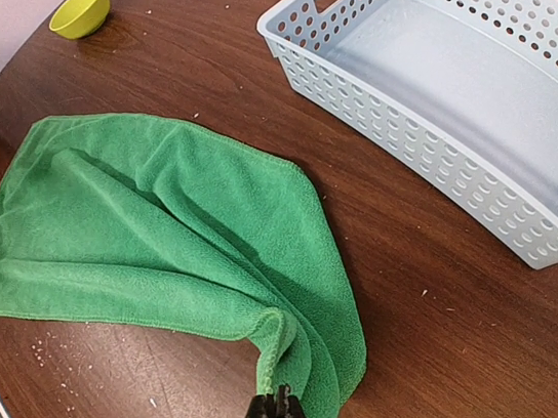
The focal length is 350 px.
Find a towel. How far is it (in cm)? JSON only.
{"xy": [144, 247], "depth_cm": 29.3}
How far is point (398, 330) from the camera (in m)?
0.228
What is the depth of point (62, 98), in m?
0.419
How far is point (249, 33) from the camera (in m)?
0.357
